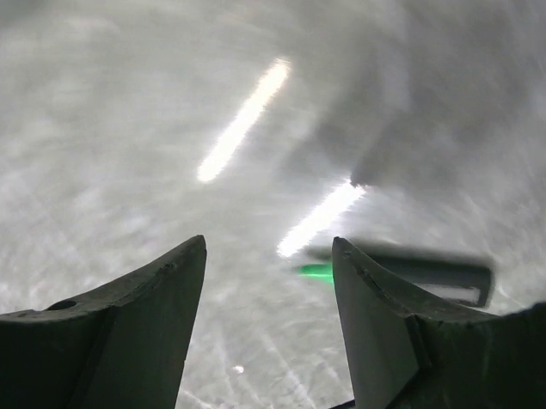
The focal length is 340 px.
Prompt: the camera and the spot at pixel [125, 377] more than 10 cm apart? Return JSON.
Response: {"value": false}

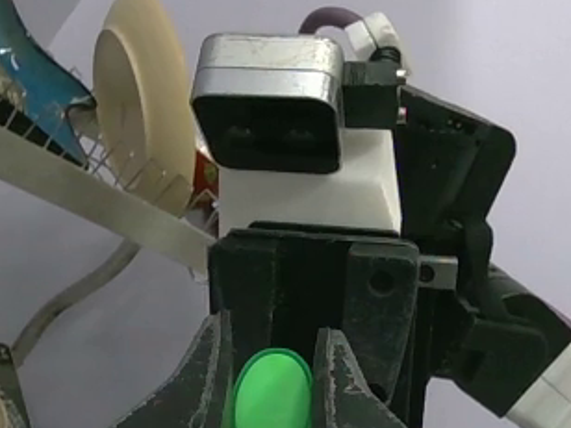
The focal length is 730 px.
Prompt: the camera and the spot at pixel [462, 423] more than 200 cm apart? Return JSON.
Response: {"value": false}

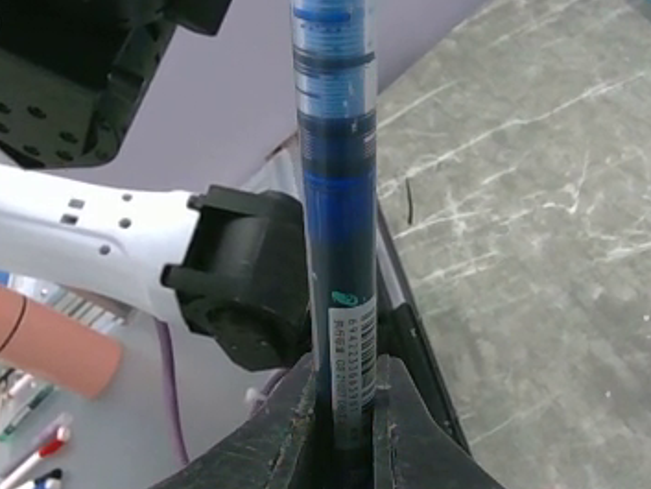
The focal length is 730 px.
Prompt: the camera and the spot at pixel [524, 298] more than 100 cm apart? Return JSON.
Response: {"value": false}

